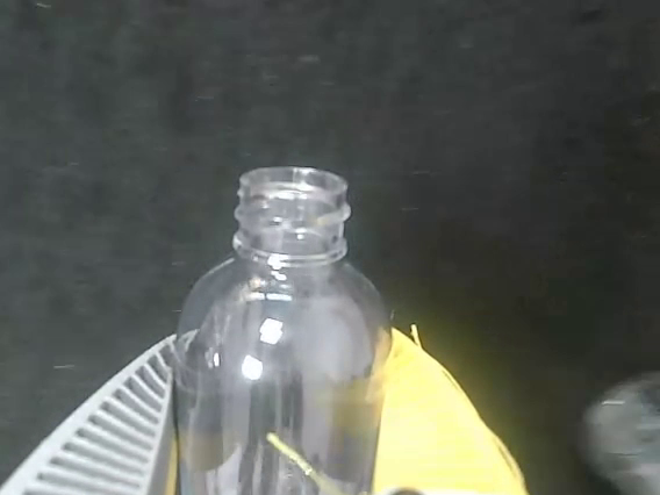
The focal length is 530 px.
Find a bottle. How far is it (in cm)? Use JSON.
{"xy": [281, 344], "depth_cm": 9.8}
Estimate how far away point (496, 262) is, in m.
0.178
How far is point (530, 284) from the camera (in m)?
0.178
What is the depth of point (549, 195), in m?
0.176
